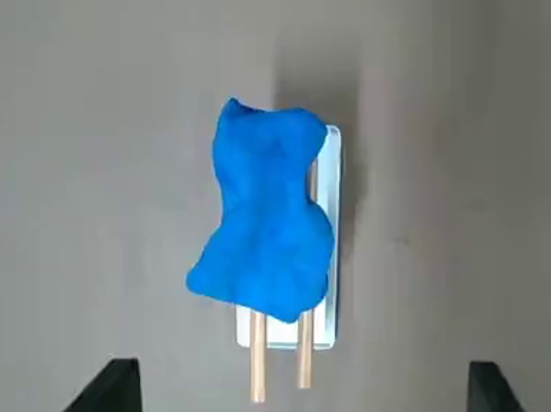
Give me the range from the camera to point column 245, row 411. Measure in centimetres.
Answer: 62.0 centimetres
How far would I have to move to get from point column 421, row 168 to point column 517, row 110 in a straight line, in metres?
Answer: 0.116 metres
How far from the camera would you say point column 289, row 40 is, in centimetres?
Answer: 57.1 centimetres
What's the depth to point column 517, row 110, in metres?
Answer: 0.552 metres
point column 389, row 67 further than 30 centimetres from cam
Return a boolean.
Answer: True
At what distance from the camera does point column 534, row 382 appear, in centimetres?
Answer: 58.1 centimetres
